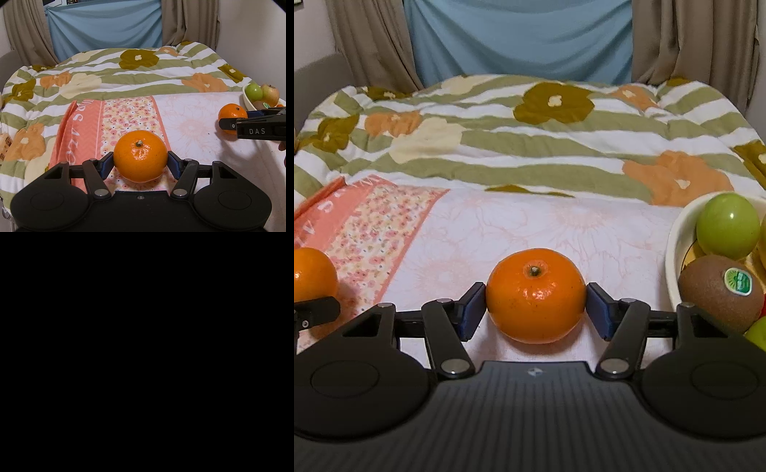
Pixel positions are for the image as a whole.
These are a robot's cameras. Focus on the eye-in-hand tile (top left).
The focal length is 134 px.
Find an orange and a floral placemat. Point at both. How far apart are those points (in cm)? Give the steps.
Orange: at (140, 156), depth ≈ 12.4 cm
Floral placemat: at (125, 117), depth ≈ 24.9 cm
Difference across the image ≈ 5.2 cm
Depth difference = 24.9 - 12.4 = 12.5 cm
Distance = √(difference across the image² + depth difference²) = √(5.2² + 12.5²) = 13.5 cm
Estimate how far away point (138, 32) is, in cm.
114.5
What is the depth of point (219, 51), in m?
1.124
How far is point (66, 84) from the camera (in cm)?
69.0
